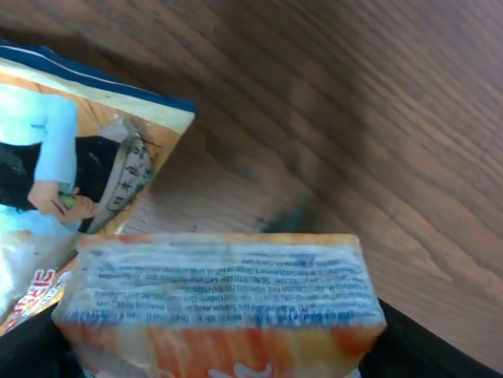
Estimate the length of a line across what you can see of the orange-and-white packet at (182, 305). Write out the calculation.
Physical size: about 7.0 cm
Opposite edges: (58, 305), (378, 305)
Apparent size = 378 - 58 = 320 px
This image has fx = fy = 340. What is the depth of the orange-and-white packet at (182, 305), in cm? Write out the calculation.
Distance from the camera = focal length * physical size / apparent size = 340 * 7.0 / 320 = 7.4 cm
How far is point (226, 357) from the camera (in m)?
0.07
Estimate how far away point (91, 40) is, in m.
0.15
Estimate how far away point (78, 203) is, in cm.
11.0
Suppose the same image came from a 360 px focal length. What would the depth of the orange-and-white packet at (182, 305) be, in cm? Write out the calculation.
Distance from the camera = focal length * physical size / apparent size = 360 * 7.0 / 320 = 7.9 cm
